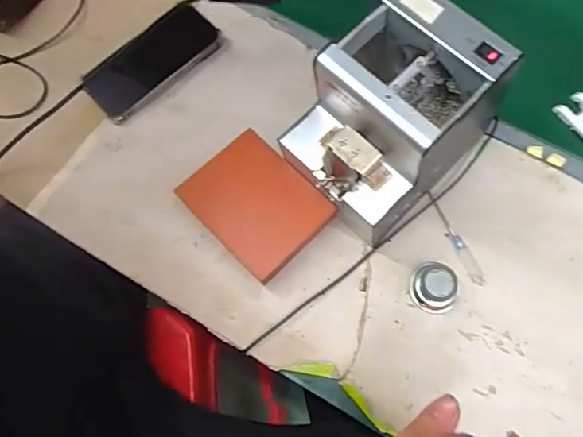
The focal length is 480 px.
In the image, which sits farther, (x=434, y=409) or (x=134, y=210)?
(x=134, y=210)

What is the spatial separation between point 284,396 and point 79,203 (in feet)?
2.501

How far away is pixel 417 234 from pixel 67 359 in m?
0.419

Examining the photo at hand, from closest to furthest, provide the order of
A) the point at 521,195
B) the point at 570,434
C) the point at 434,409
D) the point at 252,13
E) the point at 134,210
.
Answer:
the point at 434,409
the point at 570,434
the point at 521,195
the point at 134,210
the point at 252,13

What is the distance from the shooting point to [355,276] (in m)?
0.475

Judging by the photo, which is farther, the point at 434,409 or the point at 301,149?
the point at 301,149

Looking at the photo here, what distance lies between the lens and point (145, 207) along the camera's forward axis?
0.544m

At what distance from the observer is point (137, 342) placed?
593 millimetres

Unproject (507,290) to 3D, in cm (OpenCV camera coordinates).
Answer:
(21.6, 7.2, 45.6)

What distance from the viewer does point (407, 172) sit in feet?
1.366

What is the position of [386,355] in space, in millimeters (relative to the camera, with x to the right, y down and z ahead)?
(92, 131, 449)

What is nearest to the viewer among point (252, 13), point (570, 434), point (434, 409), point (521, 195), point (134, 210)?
point (434, 409)

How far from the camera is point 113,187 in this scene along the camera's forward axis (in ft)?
1.825

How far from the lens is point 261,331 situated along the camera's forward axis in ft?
1.539

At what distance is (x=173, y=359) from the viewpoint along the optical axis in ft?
2.223

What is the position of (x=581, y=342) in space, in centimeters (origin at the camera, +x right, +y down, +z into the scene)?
(27.8, 11.9, 43.1)

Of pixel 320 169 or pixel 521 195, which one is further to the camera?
pixel 521 195

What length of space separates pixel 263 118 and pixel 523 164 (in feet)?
0.969

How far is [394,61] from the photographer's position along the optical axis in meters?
0.458

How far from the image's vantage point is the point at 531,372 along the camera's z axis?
42.9cm

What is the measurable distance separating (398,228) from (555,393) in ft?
0.702

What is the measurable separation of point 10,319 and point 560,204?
2.035 ft

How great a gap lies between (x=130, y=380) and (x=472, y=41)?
503mm
